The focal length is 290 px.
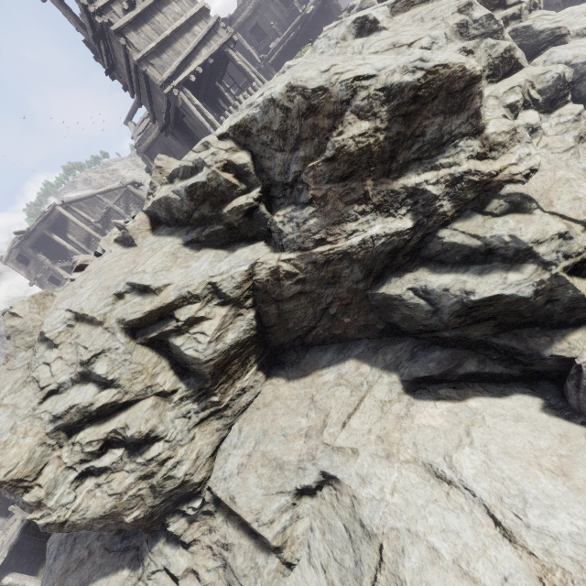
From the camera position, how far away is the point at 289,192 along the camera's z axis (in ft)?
16.0

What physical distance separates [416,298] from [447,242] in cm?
93

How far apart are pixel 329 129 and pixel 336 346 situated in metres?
3.73

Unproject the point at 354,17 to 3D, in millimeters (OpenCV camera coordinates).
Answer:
(1237, -5506, 5863)

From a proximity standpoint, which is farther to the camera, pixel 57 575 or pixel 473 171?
pixel 57 575

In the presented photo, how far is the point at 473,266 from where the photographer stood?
4.17m

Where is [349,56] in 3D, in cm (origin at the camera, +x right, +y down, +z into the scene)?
(89, -375, 464)

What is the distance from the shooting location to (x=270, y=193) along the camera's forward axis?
5113mm

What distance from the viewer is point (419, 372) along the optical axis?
4969 millimetres

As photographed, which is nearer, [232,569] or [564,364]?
[564,364]

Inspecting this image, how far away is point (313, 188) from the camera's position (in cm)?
443

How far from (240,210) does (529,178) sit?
4211mm

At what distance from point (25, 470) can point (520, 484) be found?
22.4 ft

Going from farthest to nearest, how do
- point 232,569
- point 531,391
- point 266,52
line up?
point 266,52 > point 232,569 > point 531,391

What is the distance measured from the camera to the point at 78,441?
189 inches

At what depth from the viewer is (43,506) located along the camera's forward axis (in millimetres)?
4594

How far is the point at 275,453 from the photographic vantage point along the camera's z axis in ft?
16.3

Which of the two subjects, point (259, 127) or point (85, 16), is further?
point (85, 16)

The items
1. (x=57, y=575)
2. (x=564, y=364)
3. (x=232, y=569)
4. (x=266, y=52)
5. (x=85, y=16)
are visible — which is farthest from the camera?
(x=266, y=52)

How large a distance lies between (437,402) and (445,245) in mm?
2443

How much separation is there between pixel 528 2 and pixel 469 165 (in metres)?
5.97

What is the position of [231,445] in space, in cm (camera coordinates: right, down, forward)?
(-113, 279, 537)

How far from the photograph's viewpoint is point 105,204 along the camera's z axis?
90.6 feet
